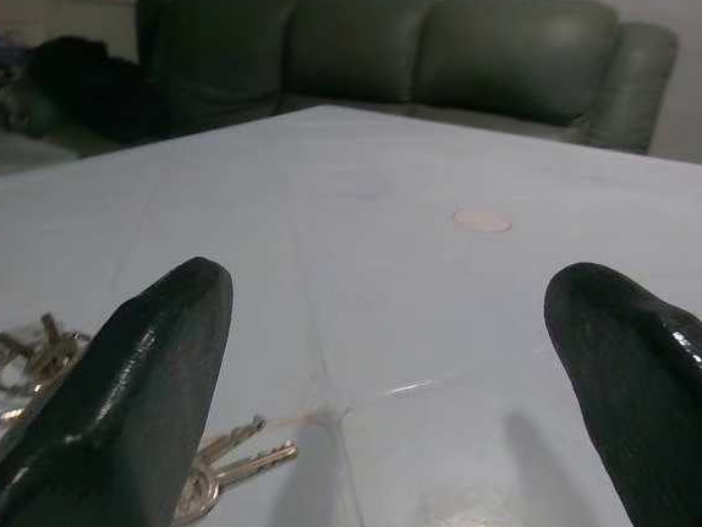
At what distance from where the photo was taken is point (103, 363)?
62mm

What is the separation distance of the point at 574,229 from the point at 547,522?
11.31 inches

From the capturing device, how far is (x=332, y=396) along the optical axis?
21.0cm

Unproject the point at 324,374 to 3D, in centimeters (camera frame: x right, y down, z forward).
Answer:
(-1.2, 5.0, 22.3)

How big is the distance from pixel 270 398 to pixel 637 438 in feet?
0.518

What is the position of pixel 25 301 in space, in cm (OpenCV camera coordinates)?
(-17.2, 2.0, 26.1)

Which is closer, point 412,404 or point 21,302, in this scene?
point 412,404

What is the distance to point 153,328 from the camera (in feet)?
0.225

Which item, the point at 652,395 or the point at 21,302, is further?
the point at 21,302

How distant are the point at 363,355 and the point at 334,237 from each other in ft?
0.448

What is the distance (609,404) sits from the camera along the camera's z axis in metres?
0.080

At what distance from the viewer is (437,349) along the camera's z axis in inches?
9.61

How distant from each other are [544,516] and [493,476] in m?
0.021

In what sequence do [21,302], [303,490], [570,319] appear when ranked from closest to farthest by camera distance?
1. [570,319]
2. [303,490]
3. [21,302]

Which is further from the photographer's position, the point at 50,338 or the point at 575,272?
the point at 50,338

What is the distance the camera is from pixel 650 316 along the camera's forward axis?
2.84 inches

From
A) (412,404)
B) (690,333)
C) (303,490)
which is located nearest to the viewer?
(690,333)

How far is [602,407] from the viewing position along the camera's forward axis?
0.270ft

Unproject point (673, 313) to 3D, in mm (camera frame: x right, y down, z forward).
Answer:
(47, 7, 72)

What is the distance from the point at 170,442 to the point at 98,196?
15.35 inches

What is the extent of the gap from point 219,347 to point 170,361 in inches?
1.11

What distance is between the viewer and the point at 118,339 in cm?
6.6

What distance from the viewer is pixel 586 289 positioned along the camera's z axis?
8.7 centimetres
